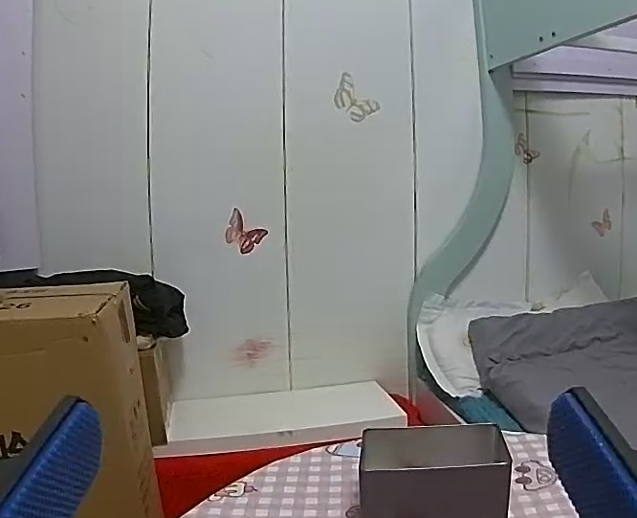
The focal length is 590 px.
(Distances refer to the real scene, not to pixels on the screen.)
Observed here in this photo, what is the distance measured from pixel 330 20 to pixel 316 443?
1.205m

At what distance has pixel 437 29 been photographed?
1.731 m

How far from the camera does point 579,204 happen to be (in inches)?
73.73

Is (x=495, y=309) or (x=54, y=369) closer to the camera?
(x=54, y=369)

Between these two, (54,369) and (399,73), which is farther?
(399,73)

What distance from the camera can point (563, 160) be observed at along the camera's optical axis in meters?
1.846

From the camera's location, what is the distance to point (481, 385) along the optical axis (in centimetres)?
151.3

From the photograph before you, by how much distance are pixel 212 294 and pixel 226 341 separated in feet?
0.482

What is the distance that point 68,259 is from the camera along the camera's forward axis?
1.617 meters

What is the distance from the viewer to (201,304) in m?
1.708

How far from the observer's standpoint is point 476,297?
6.044 ft

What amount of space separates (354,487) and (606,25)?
1082mm

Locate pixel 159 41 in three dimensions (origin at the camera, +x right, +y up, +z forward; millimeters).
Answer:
(-465, 627, 1594)

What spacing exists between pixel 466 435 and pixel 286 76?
4.344ft

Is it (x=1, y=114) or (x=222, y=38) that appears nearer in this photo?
(x=1, y=114)

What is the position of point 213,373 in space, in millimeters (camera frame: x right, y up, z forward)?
(-314, -345, 1736)

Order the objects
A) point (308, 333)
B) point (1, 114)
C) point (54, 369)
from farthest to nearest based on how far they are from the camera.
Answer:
point (308, 333), point (1, 114), point (54, 369)

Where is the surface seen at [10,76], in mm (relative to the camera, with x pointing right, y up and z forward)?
(-877, 510, 1462)

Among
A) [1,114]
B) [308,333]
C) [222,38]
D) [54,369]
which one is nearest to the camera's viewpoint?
[54,369]

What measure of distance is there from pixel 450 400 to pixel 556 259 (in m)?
0.680

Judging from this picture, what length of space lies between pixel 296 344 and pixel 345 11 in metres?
1.019

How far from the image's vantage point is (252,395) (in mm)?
1745

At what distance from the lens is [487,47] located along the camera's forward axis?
5.599ft
